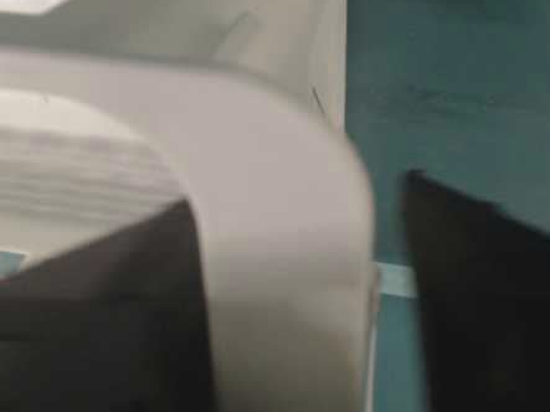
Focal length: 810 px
The point at (x=22, y=202) is further than the point at (x=356, y=87) by how much in cm? Close to 4.8 cm.
From where the camera is, is the point at (x=360, y=130) the more distant one compared to the point at (x=383, y=400)? True or false? false
What is the distance between the camera and the point at (x=503, y=34) in cm? Around 19.2 cm.
Looking at this photo, is the point at (x=37, y=214) farther from the camera than the point at (x=389, y=150)? True or false? true
Please compute the straight-line distance between the point at (x=22, y=202) and the point at (x=360, y=130). Report lengths in cm. Looks like 11.3 cm.
Between the point at (x=383, y=400) and the point at (x=356, y=87), what's the distance in cm? I'd say 12.6 cm.
